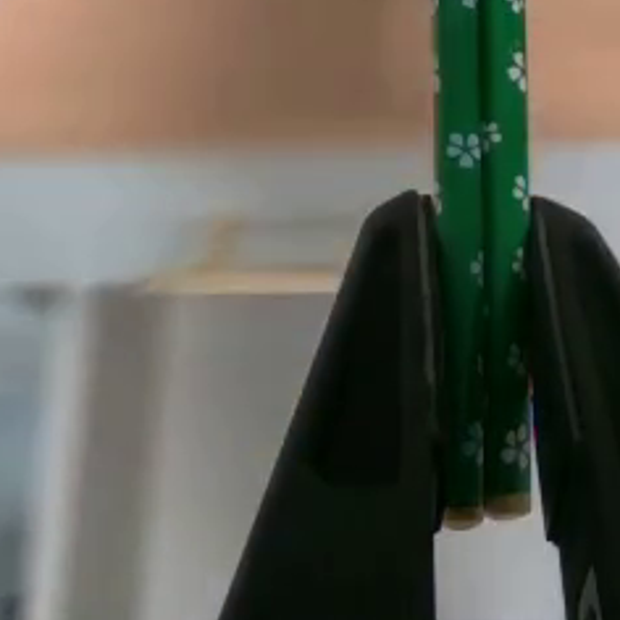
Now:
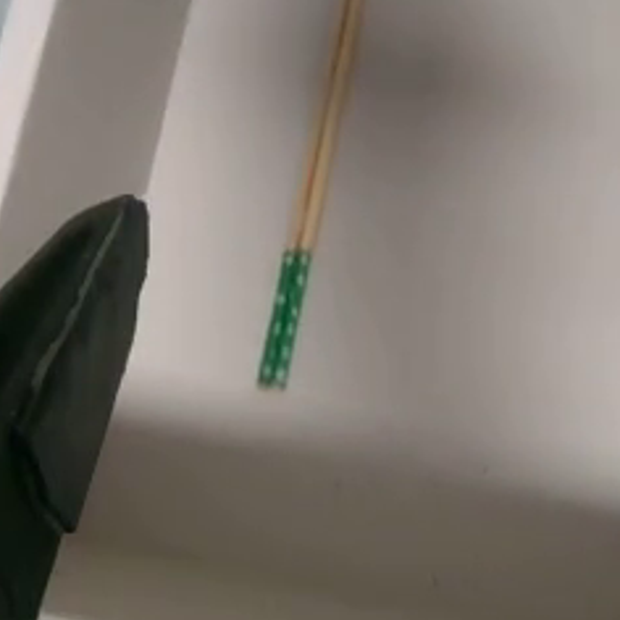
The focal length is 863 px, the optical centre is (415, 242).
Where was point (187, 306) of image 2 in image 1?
[214, 571]
